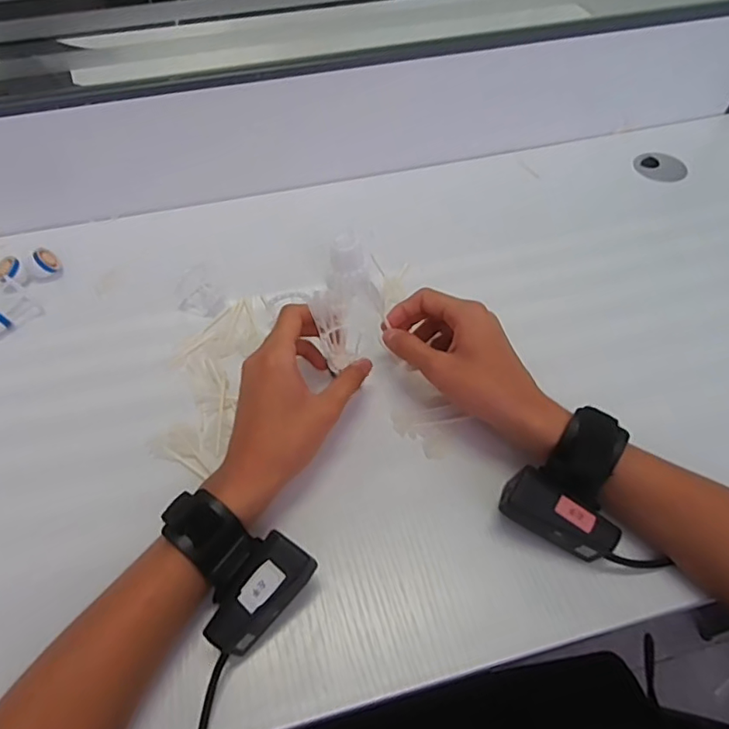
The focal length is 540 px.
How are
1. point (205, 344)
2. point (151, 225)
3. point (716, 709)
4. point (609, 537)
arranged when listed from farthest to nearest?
point (716, 709) > point (151, 225) > point (205, 344) > point (609, 537)

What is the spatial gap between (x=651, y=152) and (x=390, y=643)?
25.07 inches

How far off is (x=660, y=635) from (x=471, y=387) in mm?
937

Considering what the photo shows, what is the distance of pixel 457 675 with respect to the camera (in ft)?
1.12

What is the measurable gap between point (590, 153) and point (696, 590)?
506 mm

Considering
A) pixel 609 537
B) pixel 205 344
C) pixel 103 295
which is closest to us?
pixel 609 537

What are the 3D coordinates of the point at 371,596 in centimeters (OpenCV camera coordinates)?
(0.4, 15.0, 36.0)

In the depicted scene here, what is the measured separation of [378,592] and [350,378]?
14.8cm

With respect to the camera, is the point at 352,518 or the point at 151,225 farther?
the point at 151,225

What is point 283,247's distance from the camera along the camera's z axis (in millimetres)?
596

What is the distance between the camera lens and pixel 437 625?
35.3cm

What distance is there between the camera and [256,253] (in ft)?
1.89

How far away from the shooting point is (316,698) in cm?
33.4

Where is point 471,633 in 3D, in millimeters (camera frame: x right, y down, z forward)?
(67, 169, 356)

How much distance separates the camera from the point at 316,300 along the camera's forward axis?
1.327ft

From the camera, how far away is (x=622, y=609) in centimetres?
36.8

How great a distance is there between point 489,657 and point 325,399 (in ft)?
0.63

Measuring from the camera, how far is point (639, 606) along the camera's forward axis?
0.37 meters

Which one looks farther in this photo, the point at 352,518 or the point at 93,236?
the point at 93,236

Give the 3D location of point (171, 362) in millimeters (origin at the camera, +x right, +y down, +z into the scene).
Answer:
(-169, -3, 457)

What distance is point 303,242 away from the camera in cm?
60.7

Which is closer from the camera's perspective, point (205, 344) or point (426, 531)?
point (426, 531)

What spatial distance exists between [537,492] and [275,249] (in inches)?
14.91
